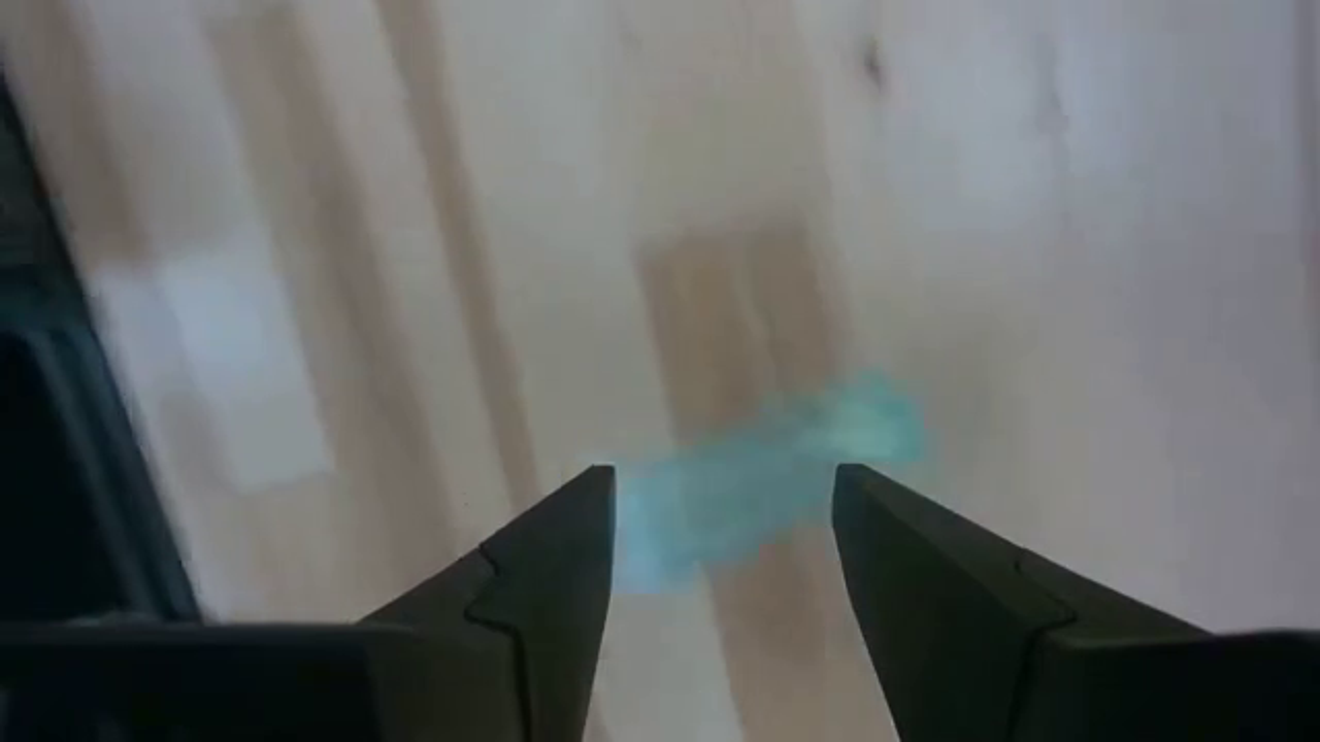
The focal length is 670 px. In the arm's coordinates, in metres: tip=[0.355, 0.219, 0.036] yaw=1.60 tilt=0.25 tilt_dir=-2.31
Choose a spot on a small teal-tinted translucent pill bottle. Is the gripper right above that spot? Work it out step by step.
Small teal-tinted translucent pill bottle: pixel (760, 479)
Where the gripper would land: (745, 419)
Offset right in the picture: about 0.004 m
Offset up in the picture: about -0.013 m
Picture right, in the arm's axes = (cos(yaw), sin(yaw)) = (cos(1.60), sin(1.60)) = (-0.029, 1.000)
Picture up, in the arm's axes = (-sin(yaw), cos(yaw)) = (-1.000, -0.029)
Move = offset right * picture right + offset up * picture up = 0.004 * (-0.029, 1.000) + (-0.013) * (-1.000, -0.029) = (0.013, 0.004) m
Target = tip + move = (0.355, 0.219) + (0.013, 0.004) = (0.368, 0.223) m
Distance to move = sqrt(0.013^2 + 0.004^2) = 0.014 m
Lined up (within 0.02 m)? 0.014 < 0.02, so yes
